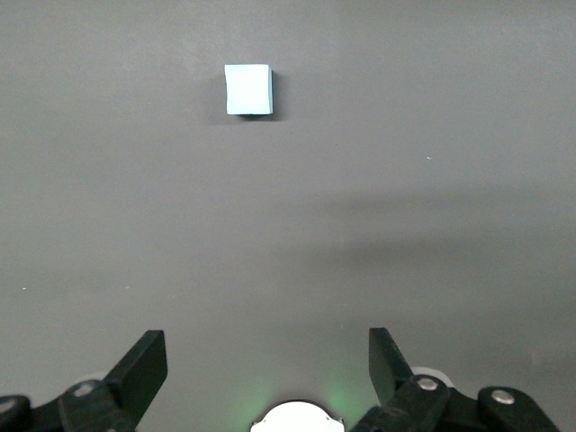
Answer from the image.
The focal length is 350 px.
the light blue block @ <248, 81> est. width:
0.06 metres.
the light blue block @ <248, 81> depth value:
0.46 metres.
